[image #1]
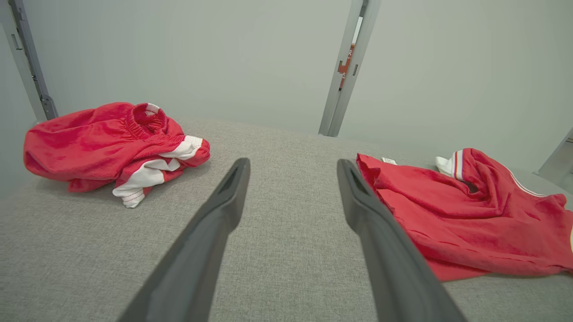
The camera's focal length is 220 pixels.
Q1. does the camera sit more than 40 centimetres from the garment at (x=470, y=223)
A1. no

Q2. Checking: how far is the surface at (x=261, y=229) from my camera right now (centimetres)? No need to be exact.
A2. 24 centimetres

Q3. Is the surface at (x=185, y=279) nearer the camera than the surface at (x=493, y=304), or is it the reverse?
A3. the surface at (x=185, y=279)

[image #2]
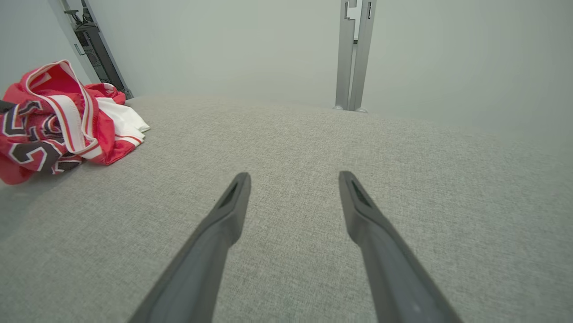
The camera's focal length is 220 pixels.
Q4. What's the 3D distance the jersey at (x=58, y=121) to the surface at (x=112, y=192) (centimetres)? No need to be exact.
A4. 13 centimetres

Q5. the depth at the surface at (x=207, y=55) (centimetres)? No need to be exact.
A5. 75 centimetres

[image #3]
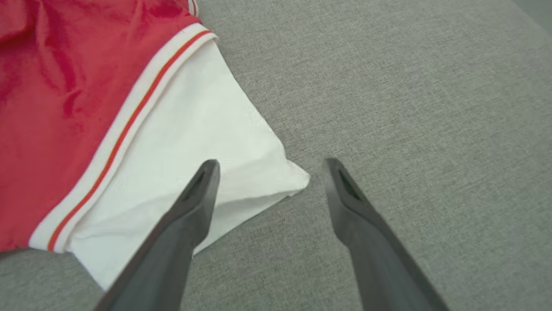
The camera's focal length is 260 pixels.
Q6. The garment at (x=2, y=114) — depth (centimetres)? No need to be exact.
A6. 15 centimetres

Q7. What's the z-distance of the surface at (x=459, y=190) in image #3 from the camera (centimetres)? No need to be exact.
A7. 15 centimetres

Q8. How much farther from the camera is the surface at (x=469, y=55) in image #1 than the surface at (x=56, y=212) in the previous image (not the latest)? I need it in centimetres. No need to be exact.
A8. 45 centimetres

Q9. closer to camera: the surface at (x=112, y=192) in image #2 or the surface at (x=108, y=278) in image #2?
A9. the surface at (x=108, y=278) in image #2

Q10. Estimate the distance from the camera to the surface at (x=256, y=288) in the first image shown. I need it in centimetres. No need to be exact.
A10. 19 centimetres

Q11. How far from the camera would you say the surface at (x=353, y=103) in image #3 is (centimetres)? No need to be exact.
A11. 17 centimetres

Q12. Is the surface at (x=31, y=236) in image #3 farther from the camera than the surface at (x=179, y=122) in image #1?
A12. no

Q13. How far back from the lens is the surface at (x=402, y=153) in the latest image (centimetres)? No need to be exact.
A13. 16 centimetres

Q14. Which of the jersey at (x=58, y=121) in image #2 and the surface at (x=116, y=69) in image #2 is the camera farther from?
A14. the surface at (x=116, y=69) in image #2

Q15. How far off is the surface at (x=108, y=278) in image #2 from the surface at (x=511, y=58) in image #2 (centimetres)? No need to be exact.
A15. 74 centimetres

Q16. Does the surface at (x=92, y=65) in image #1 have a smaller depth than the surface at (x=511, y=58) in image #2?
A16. no

